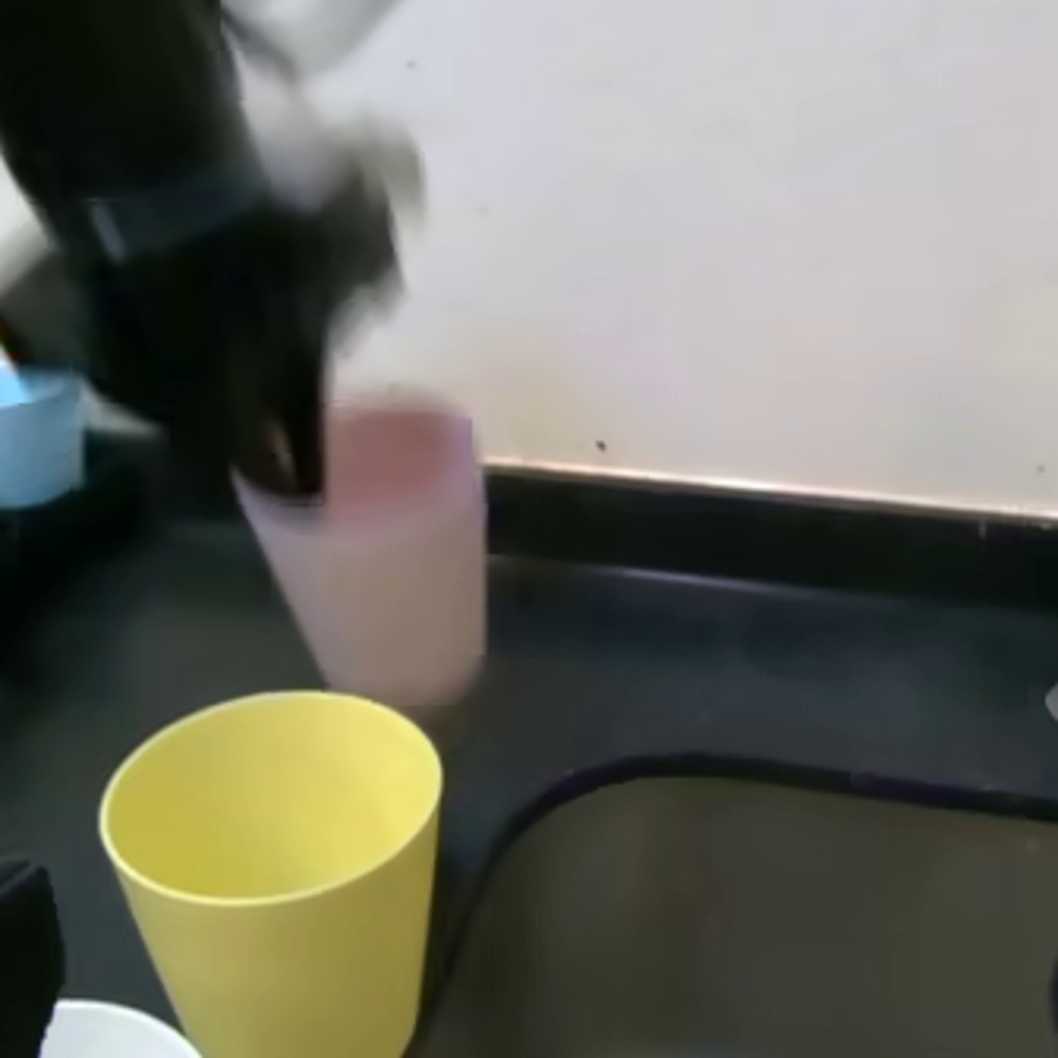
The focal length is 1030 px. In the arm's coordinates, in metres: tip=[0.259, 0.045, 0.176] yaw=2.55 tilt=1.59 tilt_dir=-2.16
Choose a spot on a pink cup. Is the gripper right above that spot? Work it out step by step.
Pink cup: at (392, 568)
Where the gripper would land: below the picture
Error right in the picture ≈ -0.060 m
Error up in the picture ≈ 0.216 m
Picture right, in the arm's axes = (cos(yaw), sin(yaw)) = (cos(2.55), sin(2.55)) = (-0.830, 0.558)
Picture up, in the arm's axes = (-sin(yaw), cos(yaw)) = (-0.558, -0.830)
Move = error right · picture right + error up · picture up = -0.060 · (-0.830, 0.558) + 0.216 · (-0.558, -0.830) = (-0.071, -0.213) m
Goal = tip + move = (0.259, 0.045) + (-0.071, -0.213) = (0.188, -0.168) m
Length of the move = √((-0.071)² + (-0.213)²) = 0.225 m
Lined up (within 0.02 m)? 0.225 ≥ 0.02, so no
